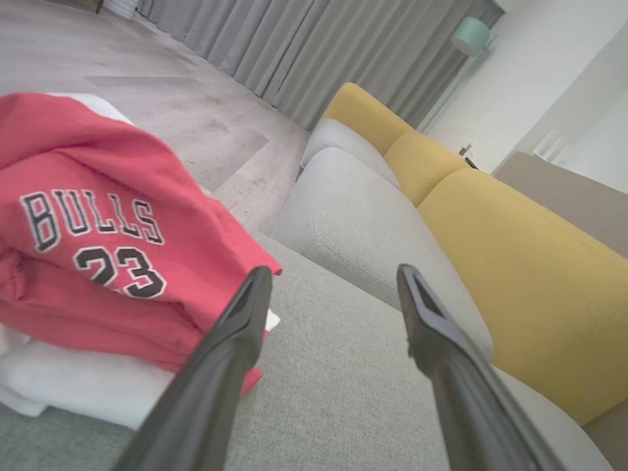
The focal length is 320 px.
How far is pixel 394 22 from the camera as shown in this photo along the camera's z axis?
3081 mm

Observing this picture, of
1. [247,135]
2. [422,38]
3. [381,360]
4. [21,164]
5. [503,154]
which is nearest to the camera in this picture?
[21,164]

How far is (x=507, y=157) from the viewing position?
174.3 centimetres

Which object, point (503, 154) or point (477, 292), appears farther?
point (503, 154)

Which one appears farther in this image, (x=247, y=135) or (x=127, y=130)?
(x=247, y=135)

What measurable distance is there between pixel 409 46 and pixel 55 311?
371.9cm

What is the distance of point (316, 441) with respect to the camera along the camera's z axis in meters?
0.214

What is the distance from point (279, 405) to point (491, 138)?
222.2 centimetres

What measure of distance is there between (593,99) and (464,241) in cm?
125.4

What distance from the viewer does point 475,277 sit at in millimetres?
998

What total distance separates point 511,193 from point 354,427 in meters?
1.210

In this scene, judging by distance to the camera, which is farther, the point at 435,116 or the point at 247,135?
the point at 435,116

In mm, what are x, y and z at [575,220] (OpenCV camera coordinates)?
(1002, -58, 1152)

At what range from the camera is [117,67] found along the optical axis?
1685mm

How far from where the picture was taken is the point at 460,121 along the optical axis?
2.555 m

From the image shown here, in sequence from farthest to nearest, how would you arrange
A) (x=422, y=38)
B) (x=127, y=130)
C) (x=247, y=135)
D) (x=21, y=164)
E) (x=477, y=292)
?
(x=422, y=38), (x=247, y=135), (x=477, y=292), (x=127, y=130), (x=21, y=164)

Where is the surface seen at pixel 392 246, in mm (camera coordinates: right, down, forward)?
(186, 27, 743)

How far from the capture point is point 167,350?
16.5 cm

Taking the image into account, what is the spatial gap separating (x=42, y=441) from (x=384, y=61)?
3.684m

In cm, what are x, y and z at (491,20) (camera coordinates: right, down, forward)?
(173.6, -211.0, 304.5)

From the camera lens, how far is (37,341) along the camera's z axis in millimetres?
156

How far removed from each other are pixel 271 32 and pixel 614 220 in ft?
10.552

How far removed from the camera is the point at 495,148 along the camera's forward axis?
188.8cm
